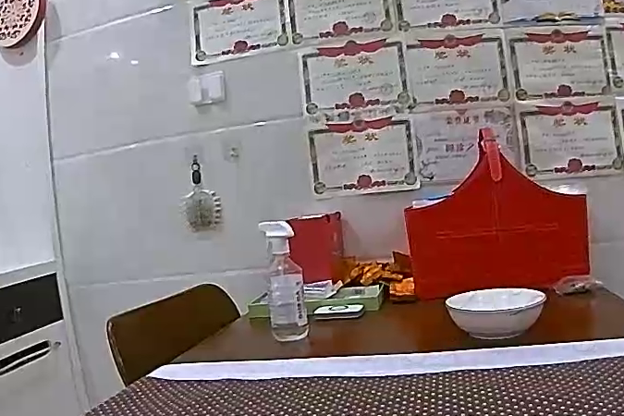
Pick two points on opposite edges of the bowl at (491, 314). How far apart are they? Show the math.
Actual size ≈ 14.8 cm
Opposite edges: (451, 317), (540, 311)
Size in pixels = √((540 − 451)² + (317 − 311)²) = 89 px
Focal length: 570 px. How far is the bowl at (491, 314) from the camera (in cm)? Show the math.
Distance from the camera = focal length × actual size ÷ size in pixels = 570 × 14.8 ÷ 89 = 94.8 cm
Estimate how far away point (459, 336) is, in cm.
94.8
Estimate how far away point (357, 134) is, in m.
1.475
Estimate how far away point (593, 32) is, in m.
1.314
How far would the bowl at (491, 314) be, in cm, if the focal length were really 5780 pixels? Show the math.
Distance from the camera = focal length × actual size ÷ size in pixels = 5780 × 14.8 ÷ 89 = 961.2 cm
